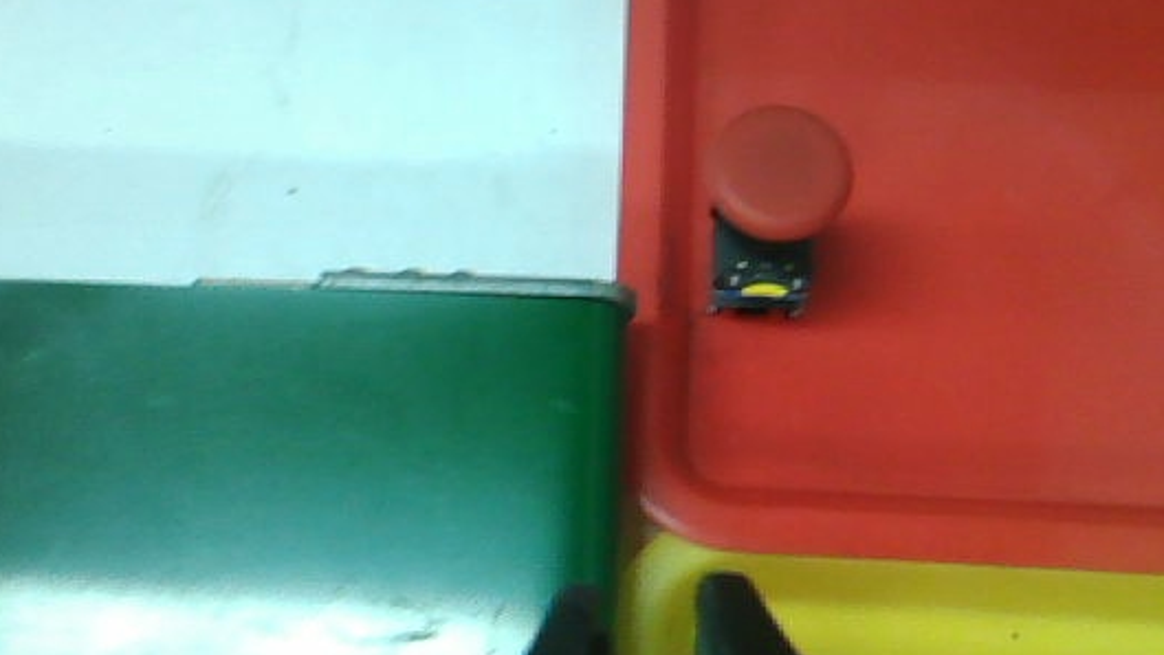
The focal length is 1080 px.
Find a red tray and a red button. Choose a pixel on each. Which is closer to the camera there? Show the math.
Red tray: pixel (1072, 352), depth ≈ 34.6 cm
Red button: pixel (777, 163), depth ≈ 28.6 cm
Comparison: 28.6 < 34.6
Closer to the camera: red button
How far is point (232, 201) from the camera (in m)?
0.36
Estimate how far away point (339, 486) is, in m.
0.27
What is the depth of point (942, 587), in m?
0.31
